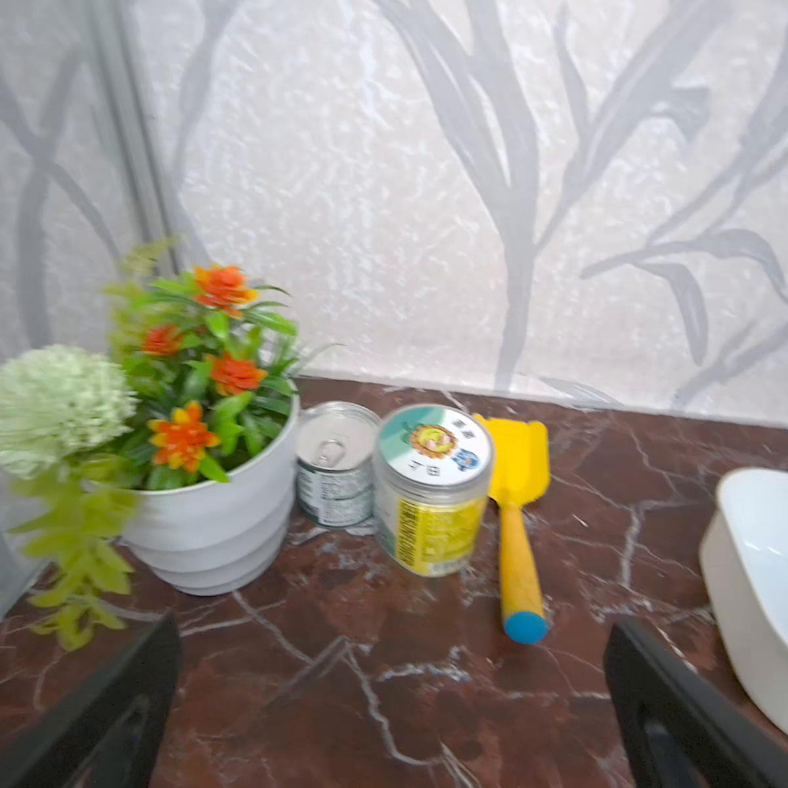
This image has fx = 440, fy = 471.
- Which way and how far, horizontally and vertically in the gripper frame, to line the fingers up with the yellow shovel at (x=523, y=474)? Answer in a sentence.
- The in-plane displacement from the gripper axis to the yellow shovel at (x=523, y=474) amounts to 0.115 m right and 0.145 m down.
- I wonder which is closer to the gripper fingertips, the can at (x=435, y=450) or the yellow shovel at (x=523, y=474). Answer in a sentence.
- Of the can at (x=435, y=450) and the yellow shovel at (x=523, y=474), the fingers are closer to the can.
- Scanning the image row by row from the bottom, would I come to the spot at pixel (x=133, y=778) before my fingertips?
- Yes.
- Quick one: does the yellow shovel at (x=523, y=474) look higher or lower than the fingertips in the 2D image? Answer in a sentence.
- The yellow shovel at (x=523, y=474) is higher in the 2D image.
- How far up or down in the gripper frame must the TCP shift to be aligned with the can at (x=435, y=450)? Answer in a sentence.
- For the arm to point straight at the can at (x=435, y=450), its up/down shift in the gripper's own frame is 0.078 m down.
